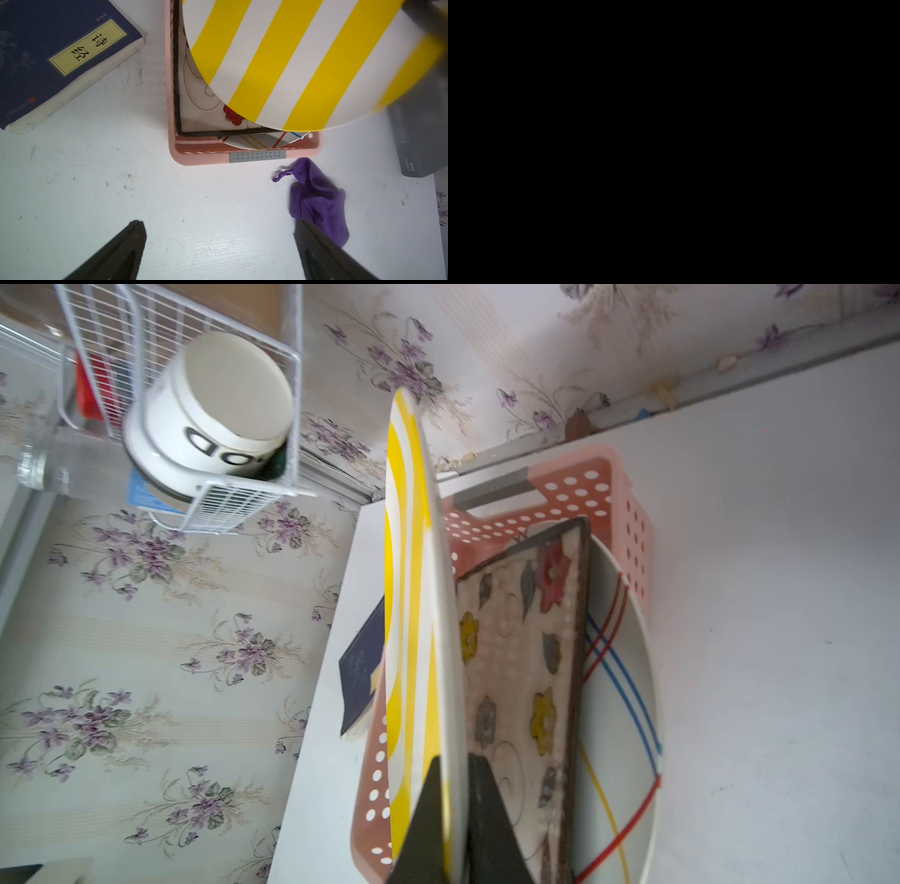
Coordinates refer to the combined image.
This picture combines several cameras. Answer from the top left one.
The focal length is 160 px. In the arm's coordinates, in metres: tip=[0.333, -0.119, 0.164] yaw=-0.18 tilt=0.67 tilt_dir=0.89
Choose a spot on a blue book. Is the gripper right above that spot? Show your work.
Blue book: at (48, 60)
Where the gripper would land: (185, 183)
Error right in the picture ≈ -0.167 m
Error up in the picture ≈ 0.148 m
Picture right, in the arm's axes = (cos(yaw), sin(yaw)) = (cos(-0.18), sin(-0.18)) = (0.984, -0.179)
Picture up, in the arm's axes = (-sin(yaw), cos(yaw)) = (0.179, 0.984)
Move = error right × picture right + error up × picture up = -0.167 × (0.984, -0.179) + 0.148 × (0.179, 0.984) = (-0.138, 0.176) m
Target = tip + move = (0.333, -0.119) + (-0.138, 0.176) = (0.195, 0.057) m
Distance to move = √((-0.138)² + 0.176²) = 0.224 m
Lined up (within 0.02 m)? 0.224 ≥ 0.02, so no
